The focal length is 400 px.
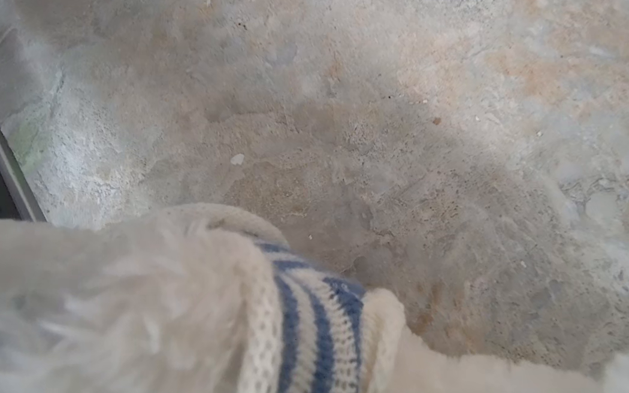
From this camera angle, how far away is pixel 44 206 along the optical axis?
32.4cm

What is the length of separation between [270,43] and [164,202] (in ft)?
0.368

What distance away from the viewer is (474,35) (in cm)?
19.2

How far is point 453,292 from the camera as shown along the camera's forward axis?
16.8 cm

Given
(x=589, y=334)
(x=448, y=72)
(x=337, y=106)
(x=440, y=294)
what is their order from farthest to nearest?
(x=337, y=106), (x=448, y=72), (x=440, y=294), (x=589, y=334)

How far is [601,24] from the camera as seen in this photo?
0.540ft

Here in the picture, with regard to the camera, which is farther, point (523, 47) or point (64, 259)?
point (523, 47)

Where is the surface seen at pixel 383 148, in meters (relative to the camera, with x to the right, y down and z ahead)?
(0.035, -0.022, 0.202)

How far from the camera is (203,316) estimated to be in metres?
0.068

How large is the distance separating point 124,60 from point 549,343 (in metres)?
0.322

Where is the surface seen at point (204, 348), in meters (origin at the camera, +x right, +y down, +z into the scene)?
(-0.017, 0.023, 0.066)

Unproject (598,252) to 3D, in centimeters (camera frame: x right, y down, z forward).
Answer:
(11.2, 2.1, 14.5)

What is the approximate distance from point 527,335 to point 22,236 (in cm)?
16.0

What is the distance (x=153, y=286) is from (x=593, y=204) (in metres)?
0.160

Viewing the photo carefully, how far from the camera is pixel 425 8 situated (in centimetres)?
21.0

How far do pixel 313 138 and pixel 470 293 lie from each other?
0.112 metres

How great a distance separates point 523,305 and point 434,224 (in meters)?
0.050

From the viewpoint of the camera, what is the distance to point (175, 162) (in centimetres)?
27.0

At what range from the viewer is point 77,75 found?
34.5cm

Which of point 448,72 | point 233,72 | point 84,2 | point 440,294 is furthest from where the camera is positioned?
point 84,2

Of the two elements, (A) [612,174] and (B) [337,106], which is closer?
(A) [612,174]

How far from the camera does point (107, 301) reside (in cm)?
6.5

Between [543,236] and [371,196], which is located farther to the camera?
[371,196]
